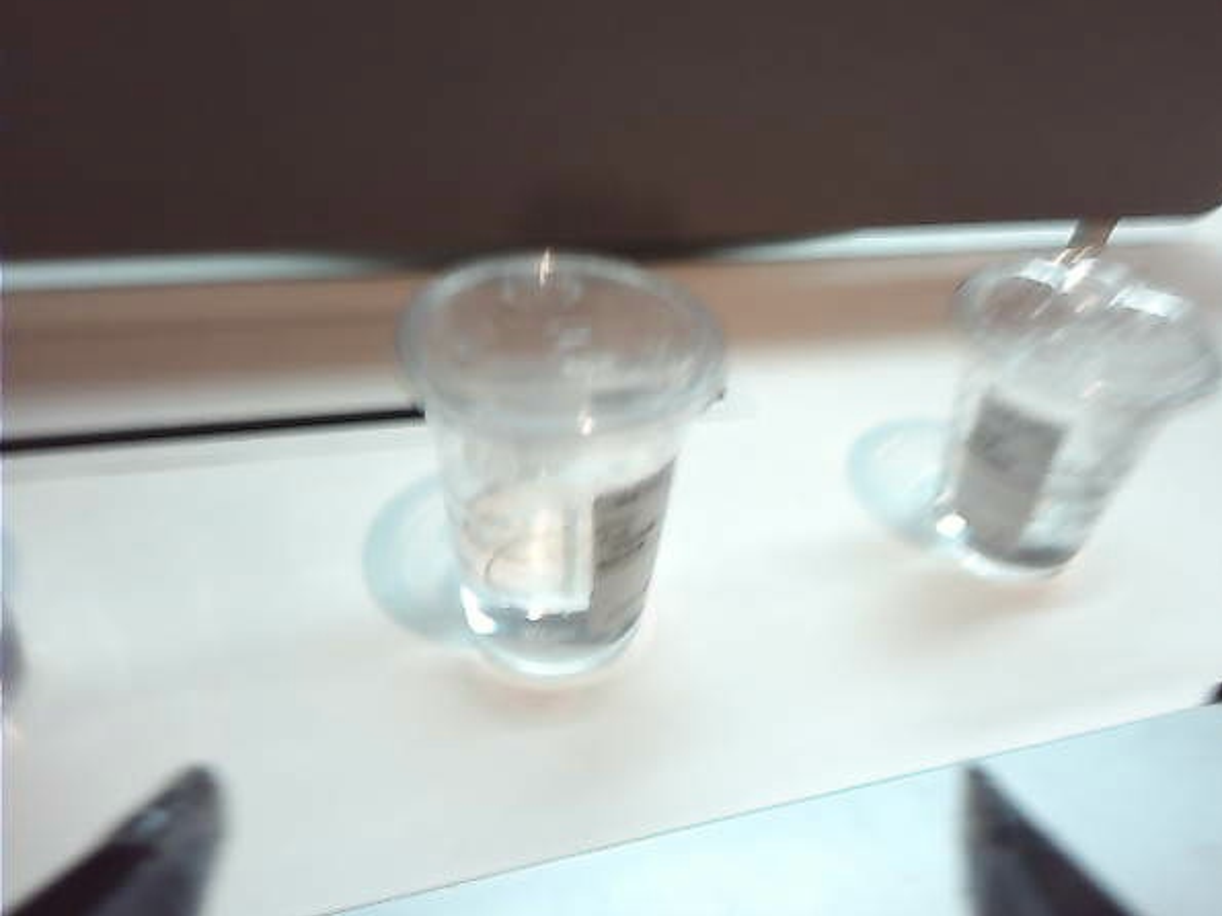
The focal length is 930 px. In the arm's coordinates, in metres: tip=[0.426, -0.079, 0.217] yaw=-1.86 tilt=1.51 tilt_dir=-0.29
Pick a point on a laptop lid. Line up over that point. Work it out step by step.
Laptop lid: pixel (861, 861)
Spot straight below the gripper: below the image
Gap right in the image ≈ 0.069 m
Gap up in the image ≈ 0.094 m
Image right, in the arm's axes = (cos(yaw), sin(yaw)) = (cos(-1.86), sin(-1.86)) = (-0.285, -0.958)
Image up, in the arm's axes = (-sin(yaw), cos(yaw)) = (0.958, -0.285)
Move = gap right · image right + gap up · image up = 0.069 · (-0.285, -0.958) + 0.094 · (0.958, -0.285) = (0.070, -0.093) m
Target = tip + move = (0.426, -0.079) + (0.070, -0.093) = (0.496, -0.172) m
Distance to move = √(0.070² + (-0.093)²) = 0.116 m
Lined up before moving (within 0.02 m)? 0.116 ≥ 0.02, so no
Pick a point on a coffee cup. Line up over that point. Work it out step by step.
Coffee cup: pixel (557, 471)
Spot straight below the gripper: below the image
Gap right in the image ≈ -0.020 m
Gap up in the image ≈ 0.146 m
Image right, in the arm's axes = (cos(yaw), sin(yaw)) = (cos(-1.86), sin(-1.86)) = (-0.285, -0.958)
Image up, in the arm's axes = (-sin(yaw), cos(yaw)) = (0.958, -0.285)
Move = gap right · image right + gap up · image up = -0.020 · (-0.285, -0.958) + 0.146 · (0.958, -0.285) = (0.146, -0.022) m
Target = tip + move = (0.426, -0.079) + (0.146, -0.022) = (0.572, -0.101) m
Distance to move = √(0.146² + (-0.022)²) = 0.148 m
Lined up before moving (within 0.02 m)? 0.148 ≥ 0.02, so no
